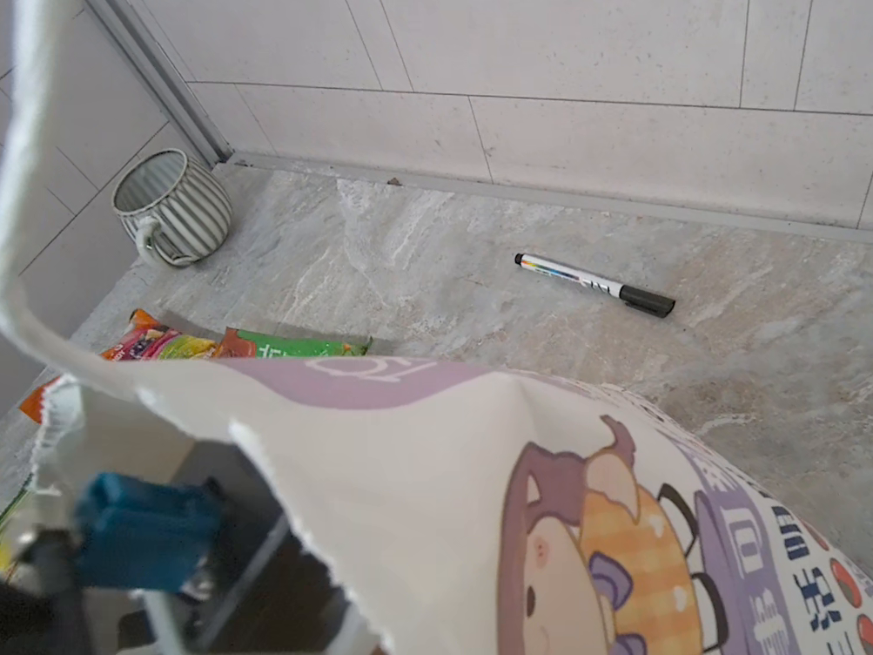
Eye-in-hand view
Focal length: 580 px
The true width of the ribbed grey mug @ (173, 204) is 4 in.
The camera sees the ribbed grey mug @ (173, 204) at a depth of 22 in.
